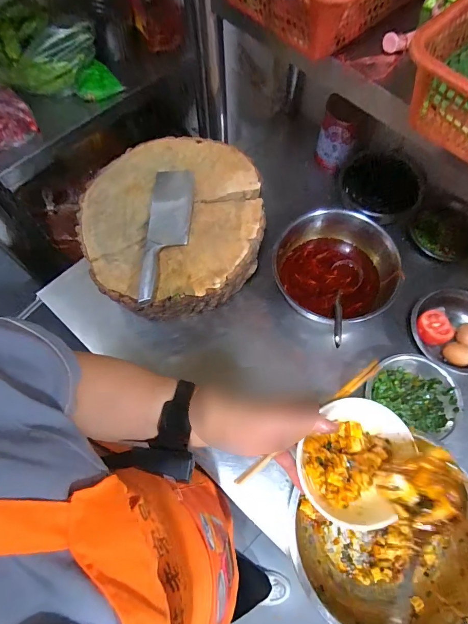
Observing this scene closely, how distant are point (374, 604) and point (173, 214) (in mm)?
746

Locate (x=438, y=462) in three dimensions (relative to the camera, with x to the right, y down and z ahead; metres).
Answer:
(0.185, 0.137, 0.288)

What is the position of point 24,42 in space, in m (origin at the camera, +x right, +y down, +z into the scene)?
(-0.454, -0.574, 0.862)

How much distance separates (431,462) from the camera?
289 mm

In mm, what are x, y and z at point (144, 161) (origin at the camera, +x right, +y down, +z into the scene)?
(-178, -295, 754)

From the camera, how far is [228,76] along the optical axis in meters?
1.117

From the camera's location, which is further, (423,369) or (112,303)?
(112,303)

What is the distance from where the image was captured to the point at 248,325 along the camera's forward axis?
0.732 m

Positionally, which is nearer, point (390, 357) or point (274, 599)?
point (390, 357)

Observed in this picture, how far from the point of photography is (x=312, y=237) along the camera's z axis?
76.7 centimetres

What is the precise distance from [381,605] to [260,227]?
0.666 meters

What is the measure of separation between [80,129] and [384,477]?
108.9cm

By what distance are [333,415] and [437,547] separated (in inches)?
14.16

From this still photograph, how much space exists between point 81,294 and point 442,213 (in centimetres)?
78.6

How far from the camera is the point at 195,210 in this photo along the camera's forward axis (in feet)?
2.286

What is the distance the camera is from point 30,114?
87.9 centimetres

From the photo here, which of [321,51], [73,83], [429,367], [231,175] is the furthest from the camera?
[73,83]

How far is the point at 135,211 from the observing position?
2.295ft

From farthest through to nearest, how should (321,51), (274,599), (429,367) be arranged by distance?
1. (274,599)
2. (429,367)
3. (321,51)

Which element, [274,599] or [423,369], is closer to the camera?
[423,369]

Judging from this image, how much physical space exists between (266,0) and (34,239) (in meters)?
0.874

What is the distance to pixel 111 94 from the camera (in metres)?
0.938

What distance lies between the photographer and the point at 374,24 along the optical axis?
1.771 ft
